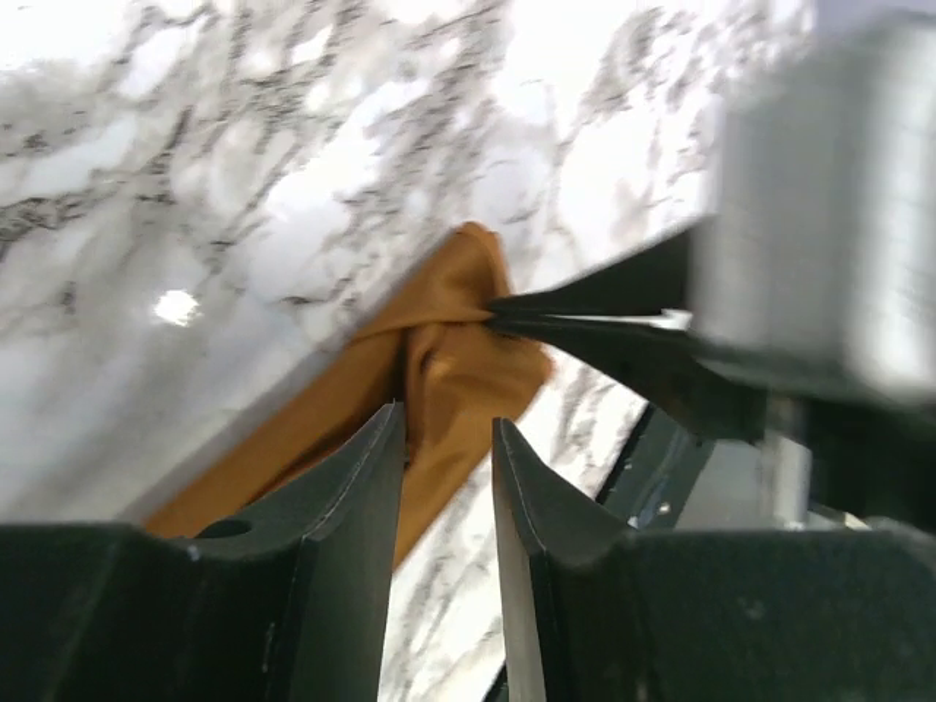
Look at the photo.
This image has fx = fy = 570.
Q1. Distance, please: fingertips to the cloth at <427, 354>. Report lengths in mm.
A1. 65 mm.

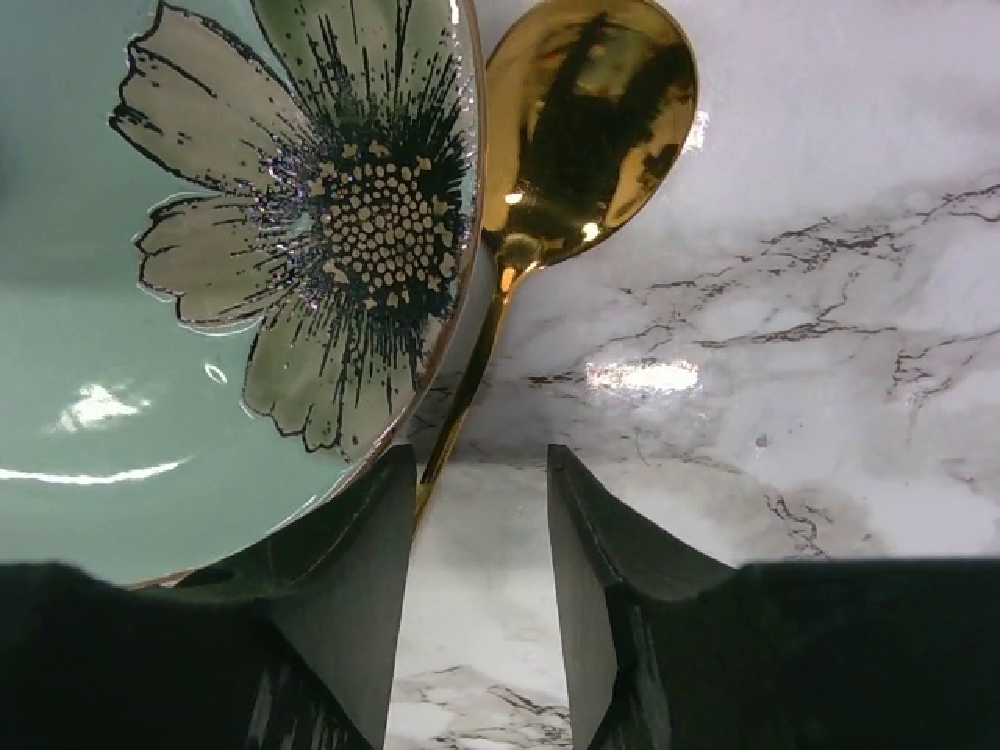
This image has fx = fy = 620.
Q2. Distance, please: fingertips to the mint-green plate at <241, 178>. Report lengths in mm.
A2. 80 mm.

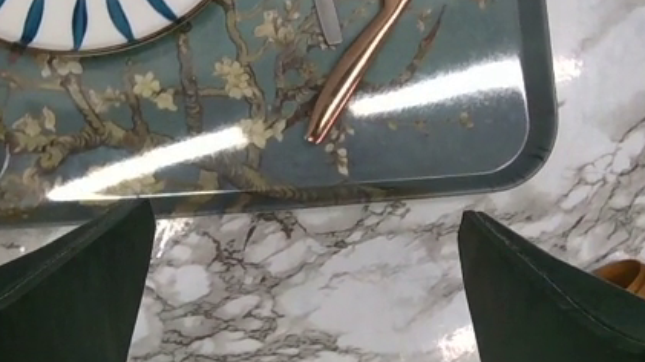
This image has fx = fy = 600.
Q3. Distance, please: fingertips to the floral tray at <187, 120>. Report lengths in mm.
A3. 216 mm.

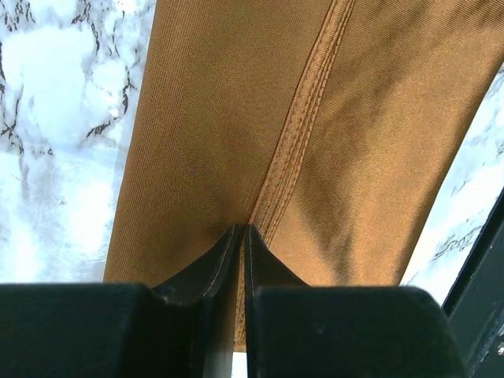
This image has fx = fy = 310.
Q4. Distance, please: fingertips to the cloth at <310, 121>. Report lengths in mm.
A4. 61 mm.

